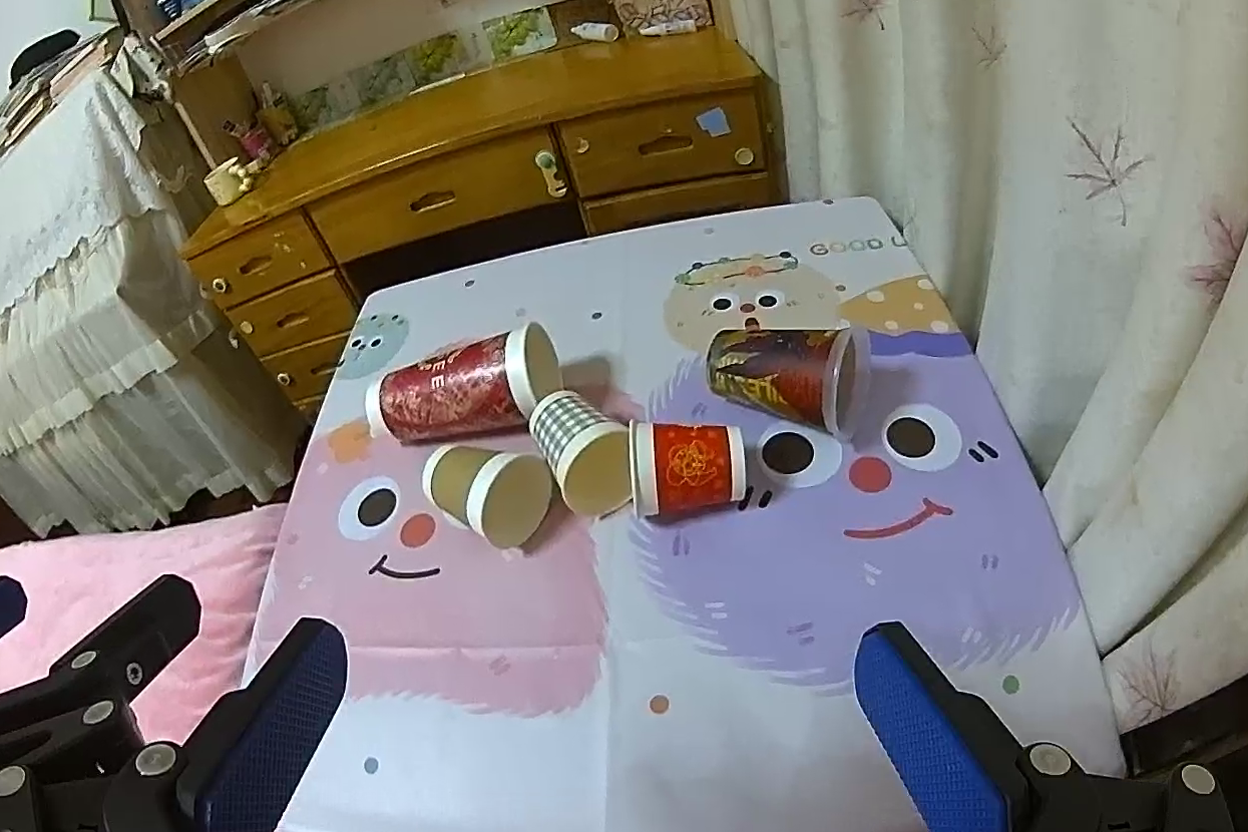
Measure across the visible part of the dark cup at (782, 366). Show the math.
Physical size ≈ 7.8 cm
Edge pixels: (767, 413), (795, 329)
Size in pixels = sqrt((795 - 767)^2 + (413 - 329)^2) = 89 px
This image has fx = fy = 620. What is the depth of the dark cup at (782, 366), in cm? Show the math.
Distance = focal length * physical size / size in pixels = 620 * 7.8 / 89 = 54.3 cm
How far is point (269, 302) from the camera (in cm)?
151.0
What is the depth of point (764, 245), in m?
0.71
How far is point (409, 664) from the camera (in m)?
0.48
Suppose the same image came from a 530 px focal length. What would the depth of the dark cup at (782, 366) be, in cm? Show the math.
Distance = focal length * physical size / size in pixels = 530 * 7.8 / 89 = 46.4 cm
